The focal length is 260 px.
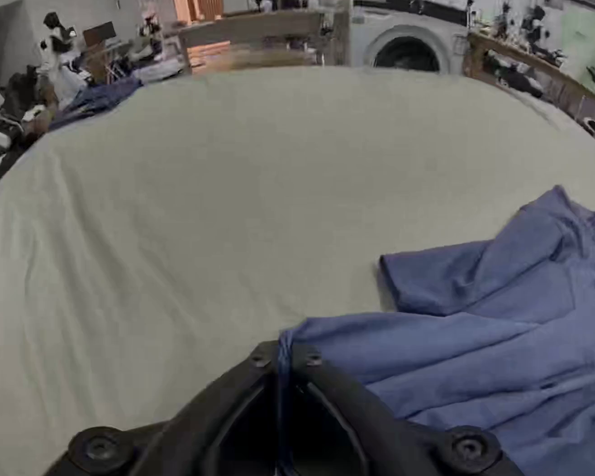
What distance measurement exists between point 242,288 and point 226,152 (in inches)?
8.49

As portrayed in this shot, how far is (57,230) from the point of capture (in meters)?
0.24

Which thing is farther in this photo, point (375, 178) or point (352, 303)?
point (375, 178)

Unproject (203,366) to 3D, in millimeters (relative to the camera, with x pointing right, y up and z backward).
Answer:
(-65, -92, -161)

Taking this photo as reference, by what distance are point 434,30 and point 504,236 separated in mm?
1165

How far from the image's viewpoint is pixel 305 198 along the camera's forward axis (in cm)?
27.1

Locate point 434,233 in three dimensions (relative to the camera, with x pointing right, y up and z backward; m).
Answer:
(0.138, 0.004, -0.238)

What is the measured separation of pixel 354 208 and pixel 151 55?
3616 millimetres

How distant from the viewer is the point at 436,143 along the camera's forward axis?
0.35m

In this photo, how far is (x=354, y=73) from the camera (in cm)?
62.0

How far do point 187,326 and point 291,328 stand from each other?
0.266 feet

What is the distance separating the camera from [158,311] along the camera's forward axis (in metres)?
0.19

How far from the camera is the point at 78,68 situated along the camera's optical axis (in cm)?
189.2

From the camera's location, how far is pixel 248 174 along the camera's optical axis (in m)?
0.30

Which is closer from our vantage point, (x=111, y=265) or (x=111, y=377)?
(x=111, y=377)

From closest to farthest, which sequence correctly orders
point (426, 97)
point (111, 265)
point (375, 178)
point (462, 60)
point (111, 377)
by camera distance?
point (111, 377) → point (111, 265) → point (375, 178) → point (426, 97) → point (462, 60)

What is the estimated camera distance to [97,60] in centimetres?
240.8

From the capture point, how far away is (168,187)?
0.29 m

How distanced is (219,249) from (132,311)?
9.8 cm

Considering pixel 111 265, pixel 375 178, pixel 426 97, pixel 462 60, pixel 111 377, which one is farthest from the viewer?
pixel 462 60

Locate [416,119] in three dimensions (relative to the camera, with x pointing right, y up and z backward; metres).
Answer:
(0.223, 0.215, -0.411)

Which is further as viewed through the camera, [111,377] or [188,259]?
[188,259]

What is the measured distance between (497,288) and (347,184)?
192 millimetres
